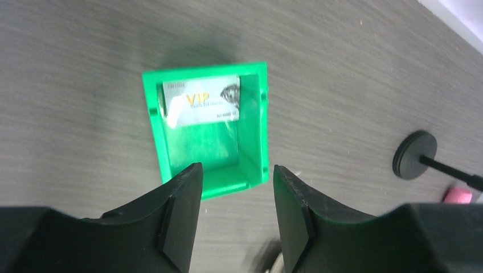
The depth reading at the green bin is 23.3 cm.
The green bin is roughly 11.9 cm across.
